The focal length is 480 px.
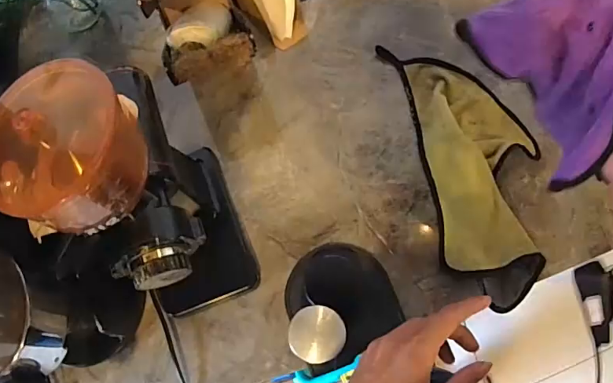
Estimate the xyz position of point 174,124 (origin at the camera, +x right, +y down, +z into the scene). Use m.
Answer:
(-0.186, -0.099, 0.666)

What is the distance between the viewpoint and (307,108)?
2.137 ft

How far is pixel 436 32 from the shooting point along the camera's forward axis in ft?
2.208

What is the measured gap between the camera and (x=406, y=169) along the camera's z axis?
612 millimetres

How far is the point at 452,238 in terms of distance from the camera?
0.558m

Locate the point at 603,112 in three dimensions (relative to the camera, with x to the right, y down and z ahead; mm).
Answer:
(220, -67, 310)

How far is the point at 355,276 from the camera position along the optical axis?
56.1 centimetres

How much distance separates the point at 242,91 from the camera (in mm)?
667

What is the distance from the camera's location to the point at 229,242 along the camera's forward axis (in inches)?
22.79

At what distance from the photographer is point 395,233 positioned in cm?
58.2

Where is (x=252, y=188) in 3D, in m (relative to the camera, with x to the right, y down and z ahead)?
(-0.069, -0.004, 0.621)

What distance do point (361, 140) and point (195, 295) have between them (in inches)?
11.37

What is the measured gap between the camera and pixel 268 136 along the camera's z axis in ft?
2.108
